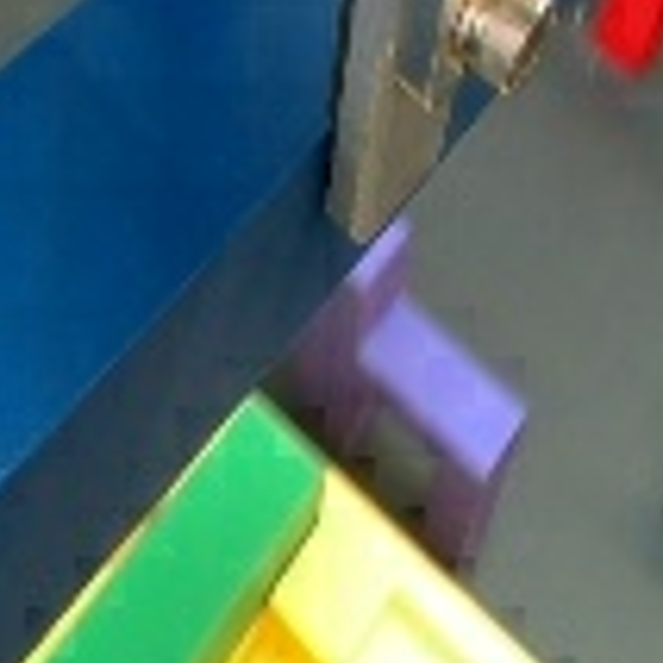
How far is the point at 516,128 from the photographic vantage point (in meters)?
0.563

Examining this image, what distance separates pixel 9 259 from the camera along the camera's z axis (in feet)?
0.368

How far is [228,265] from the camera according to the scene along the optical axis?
0.122 m

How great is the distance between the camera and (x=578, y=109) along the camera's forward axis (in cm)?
57.5

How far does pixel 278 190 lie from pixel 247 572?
0.232m

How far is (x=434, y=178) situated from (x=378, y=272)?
16.8 cm

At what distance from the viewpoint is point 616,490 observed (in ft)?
1.529

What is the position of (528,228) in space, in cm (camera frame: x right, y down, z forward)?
(10.2, -4.1, 53.2)

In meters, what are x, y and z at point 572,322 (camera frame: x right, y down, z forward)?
(0.118, -0.004, 0.507)

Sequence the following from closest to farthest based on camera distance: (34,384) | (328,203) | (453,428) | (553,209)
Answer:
(34,384) < (328,203) < (453,428) < (553,209)

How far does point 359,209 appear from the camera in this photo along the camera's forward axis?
12.8 cm

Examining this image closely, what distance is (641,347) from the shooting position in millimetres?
504

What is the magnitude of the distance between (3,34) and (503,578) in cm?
29.9

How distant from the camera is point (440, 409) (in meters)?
0.395

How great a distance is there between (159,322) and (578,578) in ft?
1.195

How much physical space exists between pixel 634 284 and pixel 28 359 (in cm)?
45.5

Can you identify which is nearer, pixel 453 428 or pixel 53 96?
pixel 53 96

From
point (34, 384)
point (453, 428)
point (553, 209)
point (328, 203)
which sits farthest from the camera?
point (553, 209)

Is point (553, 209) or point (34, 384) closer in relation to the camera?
point (34, 384)

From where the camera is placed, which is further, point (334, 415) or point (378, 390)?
point (334, 415)

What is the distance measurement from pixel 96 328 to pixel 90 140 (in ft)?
0.074

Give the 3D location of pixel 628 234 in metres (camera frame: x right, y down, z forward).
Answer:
(0.154, -0.039, 0.536)

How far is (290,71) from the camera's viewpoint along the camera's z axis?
0.132 metres
